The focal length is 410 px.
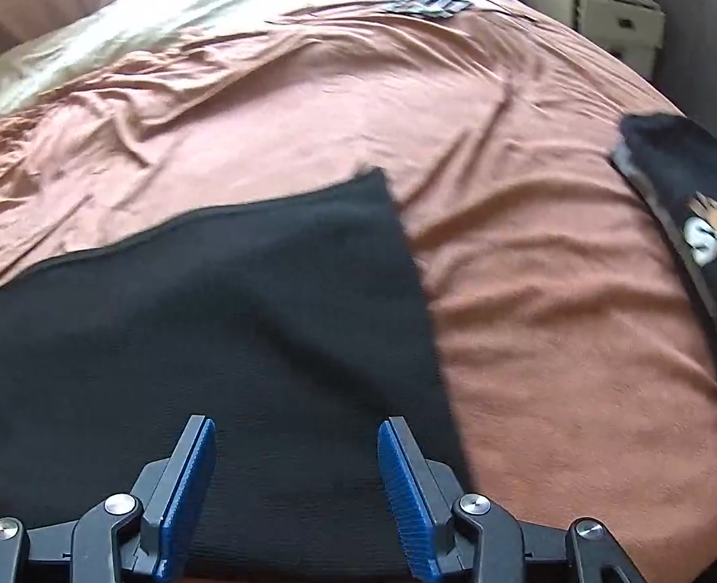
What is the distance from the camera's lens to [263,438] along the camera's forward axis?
0.231m

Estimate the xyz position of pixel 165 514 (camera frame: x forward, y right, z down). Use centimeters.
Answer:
(6.6, -3.5, 4.2)

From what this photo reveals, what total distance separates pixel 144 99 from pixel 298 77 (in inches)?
11.71

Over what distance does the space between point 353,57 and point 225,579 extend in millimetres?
558

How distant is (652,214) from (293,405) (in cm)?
35.2

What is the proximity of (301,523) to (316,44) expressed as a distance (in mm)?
567

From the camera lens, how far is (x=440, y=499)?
3.19 inches

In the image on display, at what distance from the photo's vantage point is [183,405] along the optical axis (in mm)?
248

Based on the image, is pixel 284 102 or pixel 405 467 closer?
pixel 405 467

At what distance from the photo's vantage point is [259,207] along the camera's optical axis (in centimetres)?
35.5

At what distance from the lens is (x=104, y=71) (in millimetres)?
750

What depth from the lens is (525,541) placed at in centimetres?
7.0

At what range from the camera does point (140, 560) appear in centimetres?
5.5

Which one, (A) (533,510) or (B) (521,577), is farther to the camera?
(A) (533,510)

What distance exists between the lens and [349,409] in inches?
9.34

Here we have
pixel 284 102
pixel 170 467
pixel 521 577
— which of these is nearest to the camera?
pixel 521 577

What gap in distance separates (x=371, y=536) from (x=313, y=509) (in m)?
0.034

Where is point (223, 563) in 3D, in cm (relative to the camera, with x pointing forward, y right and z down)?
(18.4, -6.7, 14.4)

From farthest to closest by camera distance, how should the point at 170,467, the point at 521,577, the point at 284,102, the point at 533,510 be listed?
the point at 284,102, the point at 533,510, the point at 170,467, the point at 521,577

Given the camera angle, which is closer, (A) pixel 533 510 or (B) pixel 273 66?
(A) pixel 533 510

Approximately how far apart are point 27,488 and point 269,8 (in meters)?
1.070

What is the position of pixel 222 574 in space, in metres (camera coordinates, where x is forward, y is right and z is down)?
(0.183, -0.068, 0.151)

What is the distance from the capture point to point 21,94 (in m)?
0.781
